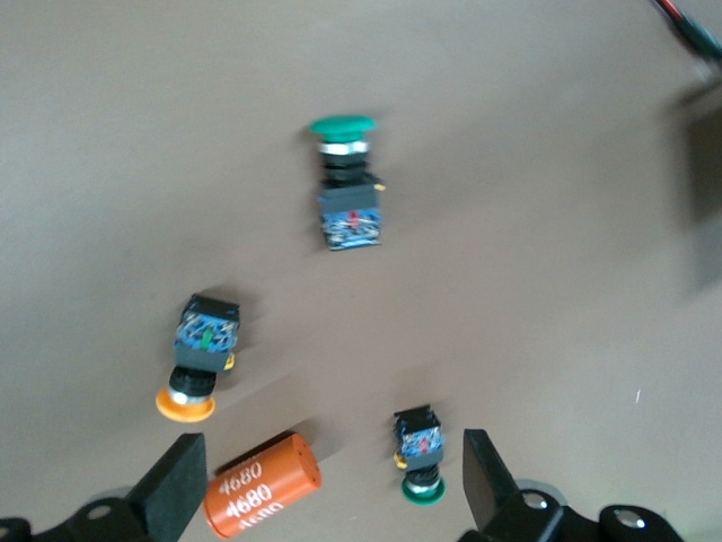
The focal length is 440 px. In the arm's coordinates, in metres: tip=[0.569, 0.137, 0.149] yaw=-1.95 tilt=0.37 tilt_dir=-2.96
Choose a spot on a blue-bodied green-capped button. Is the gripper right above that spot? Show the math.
Blue-bodied green-capped button: at (342, 129)
Where the gripper would land: (303, 281)
Offset right in the picture ≈ 0.028 m
Offset up in the picture ≈ 0.102 m
Picture right, in the arm's axes = (cos(yaw), sin(yaw)) = (cos(-1.95), sin(-1.95)) = (-0.370, -0.929)
Picture up, in the arm's axes = (-sin(yaw), cos(yaw)) = (0.929, -0.370)
Move = offset right · picture right + offset up · picture up = 0.028 · (-0.370, -0.929) + 0.102 · (0.929, -0.370) = (0.084, -0.064) m
Target = tip + move = (0.569, 0.137) + (0.084, -0.064) = (0.653, 0.073) m
Length of the move = √(0.084² + (-0.064)²) = 0.106 m
Lined up (within 0.02 m)? 0.106 ≥ 0.02, so no
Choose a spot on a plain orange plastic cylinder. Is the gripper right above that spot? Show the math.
Plain orange plastic cylinder: at (262, 486)
Where the gripper would land: (303, 281)
Offset right in the picture ≈ -0.044 m
Offset up in the picture ≈ -0.144 m
Picture right, in the arm's axes = (cos(yaw), sin(yaw)) = (cos(-1.95), sin(-1.95)) = (-0.370, -0.929)
Picture up, in the arm's axes = (-sin(yaw), cos(yaw)) = (0.929, -0.370)
Move = offset right · picture right + offset up · picture up = -0.044 · (-0.370, -0.929) + (-0.144) · (0.929, -0.370) = (-0.117, 0.094) m
Target = tip + move = (0.569, 0.137) + (-0.117, 0.094) = (0.452, 0.231) m
Length of the move = √((-0.117)² + 0.094²) = 0.150 m
Lined up (within 0.02 m)? 0.150 ≥ 0.02, so no
